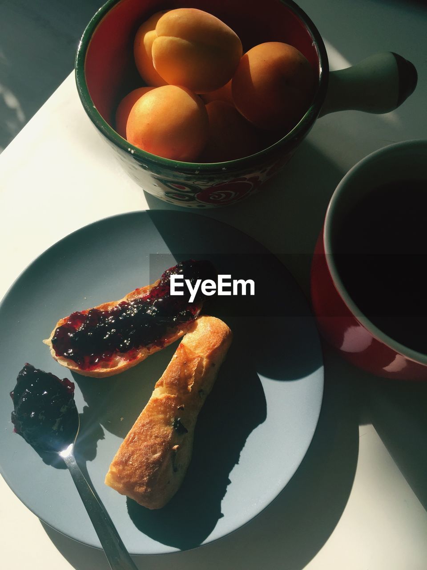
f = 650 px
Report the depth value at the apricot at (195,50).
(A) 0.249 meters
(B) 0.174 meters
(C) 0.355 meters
C
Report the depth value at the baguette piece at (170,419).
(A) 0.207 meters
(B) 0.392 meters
B
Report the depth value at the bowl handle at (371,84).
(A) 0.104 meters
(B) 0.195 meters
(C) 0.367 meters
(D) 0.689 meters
C
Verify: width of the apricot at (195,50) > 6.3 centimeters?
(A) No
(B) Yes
A
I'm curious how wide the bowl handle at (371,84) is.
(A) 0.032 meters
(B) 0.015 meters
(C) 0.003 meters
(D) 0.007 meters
A
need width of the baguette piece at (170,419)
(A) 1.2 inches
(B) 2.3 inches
A
